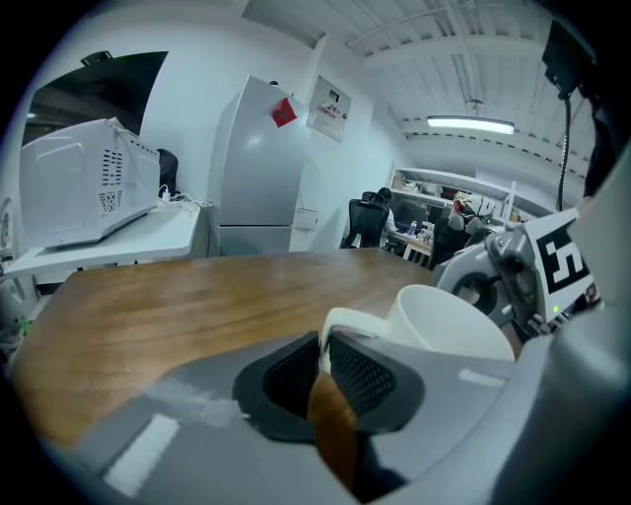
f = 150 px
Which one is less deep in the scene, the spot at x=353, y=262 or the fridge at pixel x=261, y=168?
The spot at x=353, y=262
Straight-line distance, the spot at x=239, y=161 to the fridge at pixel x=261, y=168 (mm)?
128 mm
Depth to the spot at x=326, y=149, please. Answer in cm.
124.7 cm
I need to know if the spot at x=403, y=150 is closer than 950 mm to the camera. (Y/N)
N
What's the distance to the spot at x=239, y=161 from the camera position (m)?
0.631 m
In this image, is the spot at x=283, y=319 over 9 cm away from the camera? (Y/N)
Y
